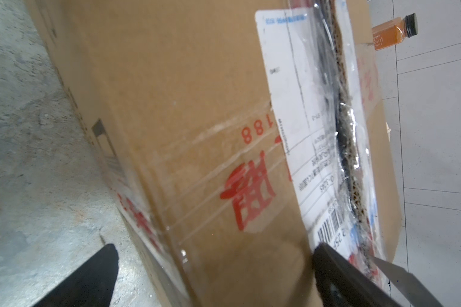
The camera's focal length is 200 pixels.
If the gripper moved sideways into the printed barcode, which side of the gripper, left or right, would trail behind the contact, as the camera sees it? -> left
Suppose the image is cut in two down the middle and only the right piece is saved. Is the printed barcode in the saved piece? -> yes
